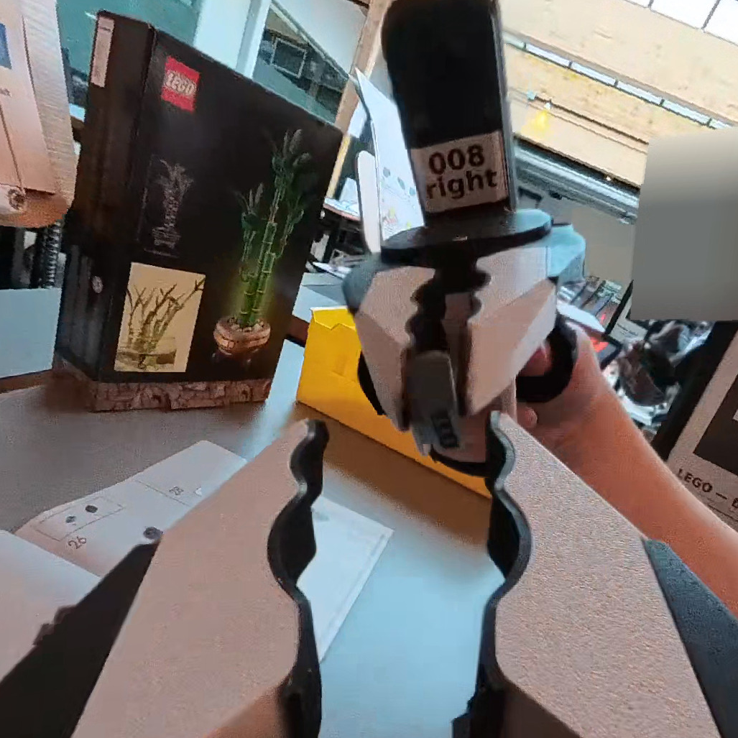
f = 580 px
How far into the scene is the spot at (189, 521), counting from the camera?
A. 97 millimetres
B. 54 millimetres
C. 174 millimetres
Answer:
A
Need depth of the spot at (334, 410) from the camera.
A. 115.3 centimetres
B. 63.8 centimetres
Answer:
B
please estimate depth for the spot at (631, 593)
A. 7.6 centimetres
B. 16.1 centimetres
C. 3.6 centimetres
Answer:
A
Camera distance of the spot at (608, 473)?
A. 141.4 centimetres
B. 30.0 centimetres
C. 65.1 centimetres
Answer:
B
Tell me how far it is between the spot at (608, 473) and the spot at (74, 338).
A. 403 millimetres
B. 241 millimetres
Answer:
A
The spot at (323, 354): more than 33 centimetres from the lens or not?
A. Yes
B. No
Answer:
A
